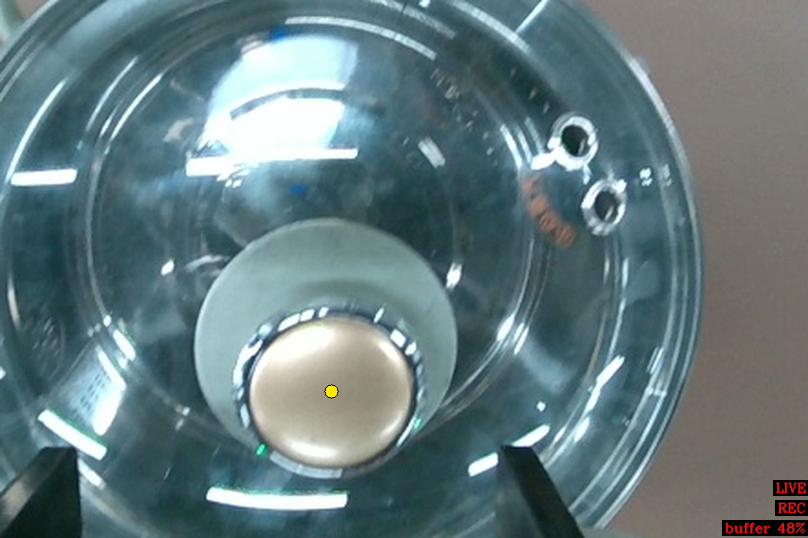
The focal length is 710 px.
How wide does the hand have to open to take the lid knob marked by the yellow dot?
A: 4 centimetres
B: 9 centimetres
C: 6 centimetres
A
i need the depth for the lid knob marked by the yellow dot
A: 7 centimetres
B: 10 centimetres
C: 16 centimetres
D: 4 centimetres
C
